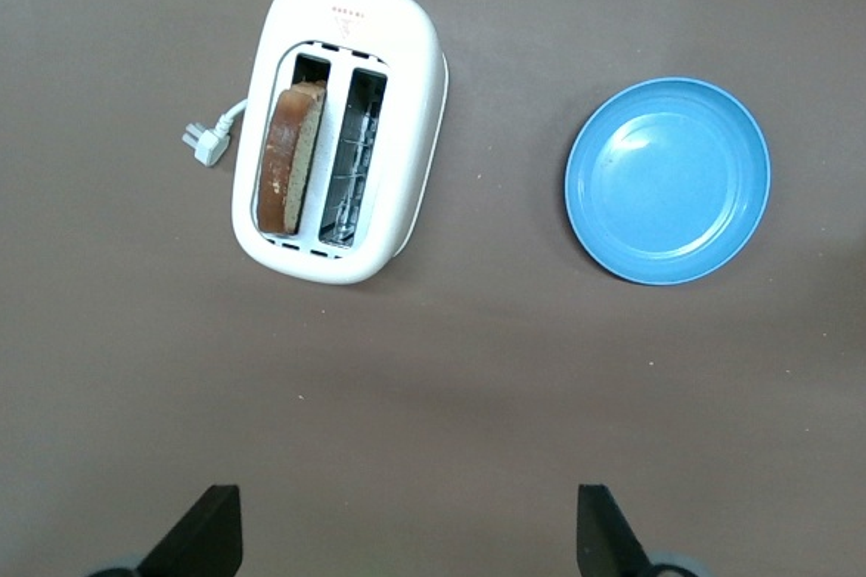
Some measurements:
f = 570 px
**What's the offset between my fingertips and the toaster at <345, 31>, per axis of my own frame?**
left: 6.1 centimeters, up: 21.4 centimeters, forward: 25.2 centimeters

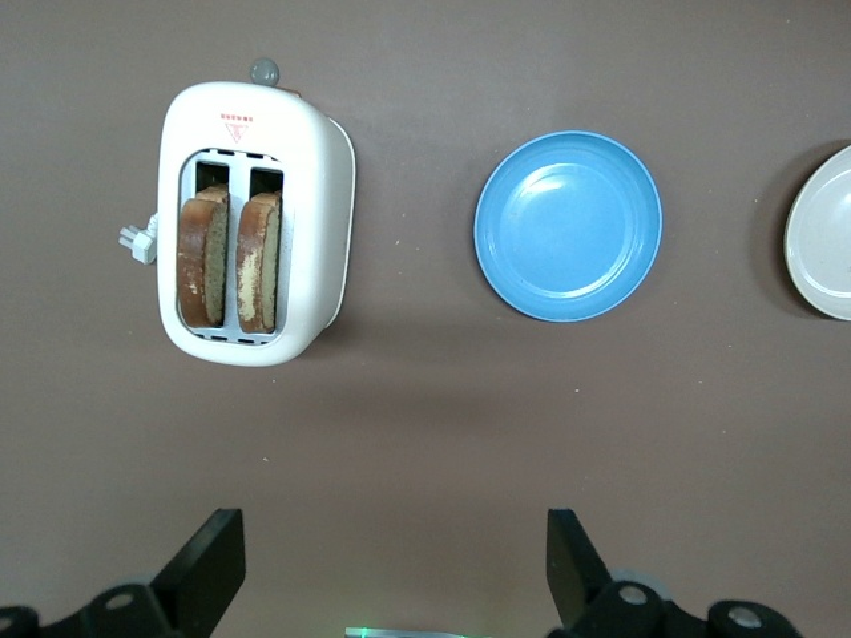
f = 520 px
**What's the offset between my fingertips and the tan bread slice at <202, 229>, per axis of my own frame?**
left: 15.0 centimeters, up: 11.2 centimeters, forward: 20.8 centimeters

